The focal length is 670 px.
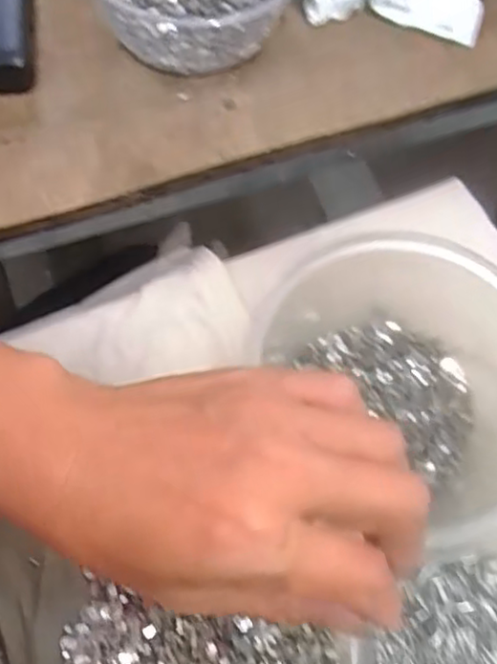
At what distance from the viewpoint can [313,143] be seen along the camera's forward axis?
40.1 centimetres

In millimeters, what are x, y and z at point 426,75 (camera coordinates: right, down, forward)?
(103, -146, 414)

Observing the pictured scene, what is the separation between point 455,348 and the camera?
1.263 ft

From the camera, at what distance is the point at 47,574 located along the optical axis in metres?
0.308

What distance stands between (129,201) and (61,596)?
8.27 inches

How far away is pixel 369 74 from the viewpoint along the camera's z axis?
40.7cm

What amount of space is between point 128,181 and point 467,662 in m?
0.295

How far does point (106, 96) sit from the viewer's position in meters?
0.395

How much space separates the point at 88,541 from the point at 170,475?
0.109ft

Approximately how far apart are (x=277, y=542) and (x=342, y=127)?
0.951 feet

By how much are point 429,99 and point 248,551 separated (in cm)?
32.7

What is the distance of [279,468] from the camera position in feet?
0.586

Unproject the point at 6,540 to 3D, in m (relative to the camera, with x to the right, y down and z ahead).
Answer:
(-0.116, 0.100, 0.310)

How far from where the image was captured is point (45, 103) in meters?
0.394

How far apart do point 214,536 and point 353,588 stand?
45 millimetres

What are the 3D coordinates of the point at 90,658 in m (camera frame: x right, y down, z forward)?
(-0.073, 0.151, 0.292)

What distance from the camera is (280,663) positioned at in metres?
0.282

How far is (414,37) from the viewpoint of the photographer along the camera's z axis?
42.2 centimetres
